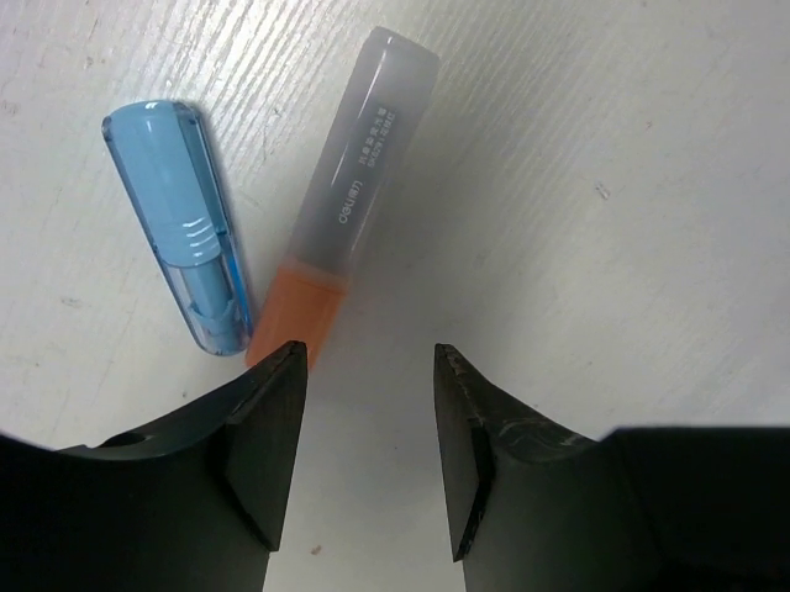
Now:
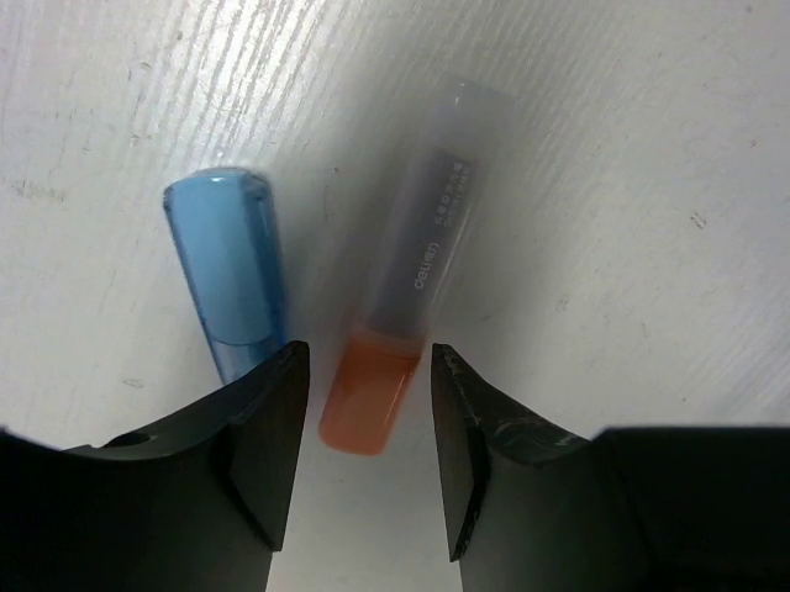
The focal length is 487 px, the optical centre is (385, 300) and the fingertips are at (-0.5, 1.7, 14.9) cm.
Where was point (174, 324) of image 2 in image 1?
[116, 247]
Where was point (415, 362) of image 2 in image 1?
[340, 296]
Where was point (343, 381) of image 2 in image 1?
[270, 306]
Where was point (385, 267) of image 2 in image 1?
[313, 201]
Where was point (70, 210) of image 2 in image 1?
[22, 124]
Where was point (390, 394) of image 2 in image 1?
[313, 322]
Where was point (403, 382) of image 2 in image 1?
[327, 314]
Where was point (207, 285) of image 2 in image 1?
[154, 208]
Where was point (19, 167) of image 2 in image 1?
out of view
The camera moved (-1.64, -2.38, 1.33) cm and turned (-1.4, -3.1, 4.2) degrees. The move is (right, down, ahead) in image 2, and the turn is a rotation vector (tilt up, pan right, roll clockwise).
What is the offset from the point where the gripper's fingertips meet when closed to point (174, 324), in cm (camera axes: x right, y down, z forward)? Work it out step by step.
Match in image 1: (116, 247)
Lens distortion: small
Without the rotation = (116, 247) rotated by (1.4, 3.1, -4.2) degrees = (145, 255)
Shift in y = 255 - 324 = -69 px
Pixels from centre = 255 - 300 = -45 px
Depth = (focal length * move down - pixels from centre * move ahead) / shift = (487 * (-2.38) - (-45) * 1.33) / (-69) = (-1159.06 - (-59.85)) / (-69) = -1099.21 / (-69) = 15.9 cm
Right of the camera = (x - centre x) * depth / focal length = (174 - 385) * 15.9 / 487 = -6.9 cm
Down from the camera = (y - centre y) * depth / focal length = (324 - 300) * 15.9 / 487 = 0.8 cm
Offset = (right, down, depth) - fingertips = (-6.9, 0.8, 15.9) - (-0.5, 1.7, 14.9) = (-6.4, -0.9, 1.0) cm
Would closing now pinch that exact spot? no
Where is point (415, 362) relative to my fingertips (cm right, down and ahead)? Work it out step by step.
Match in image 1: (340, 296)
Lens distortion: small
Without the rotation = (340, 296) rotated by (1.4, 3.1, -4.2) degrees = (366, 286)
Shift in y = 286 - 362 = -76 px
Pixels from centre = 286 - 300 = -14 px
Depth = (focal length * move down - pixels from centre * move ahead) / shift = (487 * (-2.38) - (-14) * 1.33) / (-76) = (-1159.06 - (-18.62)) / (-76) = -1140.44 / (-76) = 15.0 cm
Right of the camera = (x - centre x) * depth / focal length = (415 - 385) * 15.0 / 487 = 0.9 cm
Down from the camera = (y - centre y) * depth / focal length = (362 - 300) * 15.0 / 487 = 1.9 cm
Offset = (right, down, depth) - fingertips = (0.9, 1.9, 15.0) - (-0.5, 1.7, 14.9) = (1.4, 0.2, 0.1) cm
Would closing now pinch that exact spot? yes
